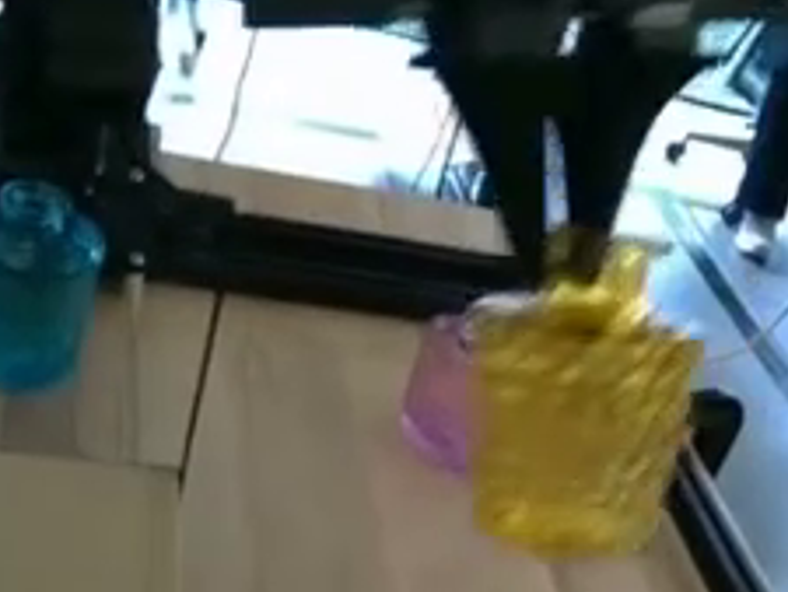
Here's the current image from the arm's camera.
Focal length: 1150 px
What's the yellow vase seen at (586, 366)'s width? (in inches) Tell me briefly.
Edge to edge, the yellow vase seen at (586, 366) spans 2.6 in.
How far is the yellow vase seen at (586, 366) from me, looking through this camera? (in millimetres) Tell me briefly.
Along the camera's viewing axis, the yellow vase seen at (586, 366) is 350 mm out.
